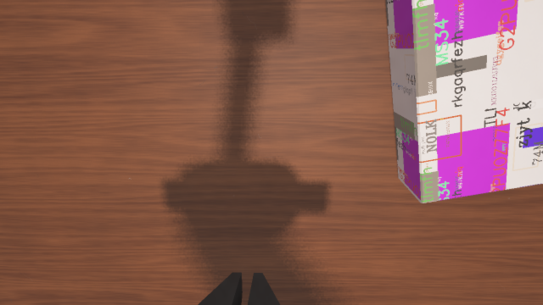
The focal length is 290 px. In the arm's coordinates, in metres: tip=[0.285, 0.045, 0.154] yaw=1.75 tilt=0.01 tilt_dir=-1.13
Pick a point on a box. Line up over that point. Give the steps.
Box: pixel (467, 95)
Where the gripper would land: (261, 188)
Gap right in the image ~ 0.104 m
Gap up in the image ~ 0.072 m
Image right, in the arm's axes = (cos(yaw), sin(yaw)) = (cos(1.75), sin(1.75)) = (-0.178, 0.984)
Image up, in the arm's axes = (-sin(yaw), cos(yaw)) = (-0.984, -0.178)
Move = gap right * image right + gap up * image up = 0.104 * (-0.178, 0.984) + 0.072 * (-0.984, -0.178) = (-0.089, 0.090) m
Target = tip + move = (0.285, 0.045) + (-0.089, 0.090) = (0.196, 0.135) m
Length of the move = sqrt((-0.089)**2 + 0.090**2) = 0.127 m
Lined up already (within 0.02 m)? 0.127 >= 0.02, so no
